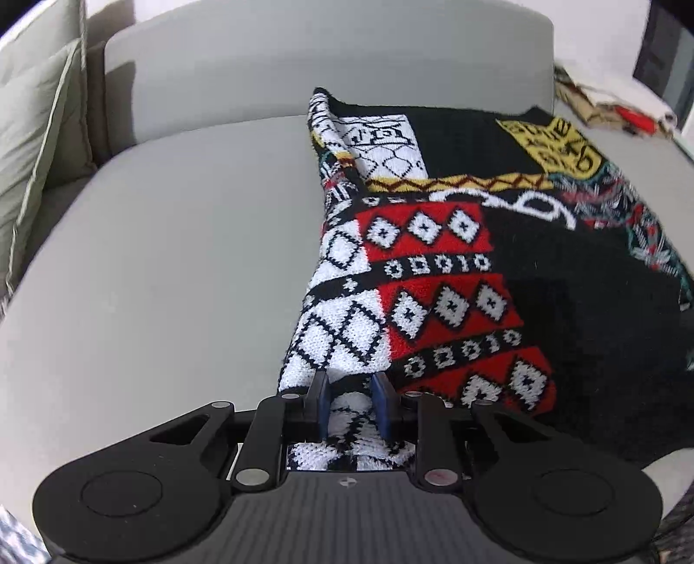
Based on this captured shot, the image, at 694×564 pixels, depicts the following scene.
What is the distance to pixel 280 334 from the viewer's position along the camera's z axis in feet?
0.718

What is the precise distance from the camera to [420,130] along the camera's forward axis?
0.336m

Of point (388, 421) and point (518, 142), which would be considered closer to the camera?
point (388, 421)

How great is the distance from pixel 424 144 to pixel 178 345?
0.318 meters

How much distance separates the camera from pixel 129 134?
430mm

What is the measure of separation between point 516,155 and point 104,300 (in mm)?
476

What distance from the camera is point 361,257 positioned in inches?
7.22

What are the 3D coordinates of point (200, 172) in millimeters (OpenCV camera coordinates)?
(-187, -170, 344)

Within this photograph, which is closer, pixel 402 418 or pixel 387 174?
pixel 402 418

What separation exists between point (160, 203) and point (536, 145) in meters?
0.481

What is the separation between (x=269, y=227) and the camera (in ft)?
0.919

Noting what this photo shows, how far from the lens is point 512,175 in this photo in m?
0.301

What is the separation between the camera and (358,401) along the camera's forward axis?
5.47 inches

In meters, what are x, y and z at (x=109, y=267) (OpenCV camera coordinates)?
(-0.253, -0.045, 0.267)

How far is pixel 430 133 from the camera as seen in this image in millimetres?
333

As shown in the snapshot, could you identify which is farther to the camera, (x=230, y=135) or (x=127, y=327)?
(x=230, y=135)

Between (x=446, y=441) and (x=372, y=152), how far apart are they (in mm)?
315

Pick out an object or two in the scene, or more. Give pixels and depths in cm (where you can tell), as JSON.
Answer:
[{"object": "grey sofa seat", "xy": [174, 260], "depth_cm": 26.3}, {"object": "patterned sweater", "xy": [456, 269]}]
